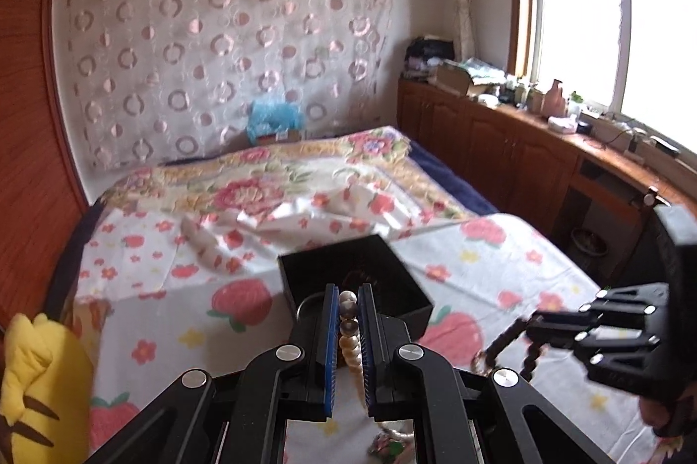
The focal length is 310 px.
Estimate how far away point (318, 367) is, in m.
0.077
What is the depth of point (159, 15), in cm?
129.3
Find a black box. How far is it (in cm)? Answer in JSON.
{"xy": [350, 263], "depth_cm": 37.1}
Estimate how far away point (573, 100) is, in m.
1.234
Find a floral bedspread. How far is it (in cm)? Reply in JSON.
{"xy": [179, 277], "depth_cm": 69.5}
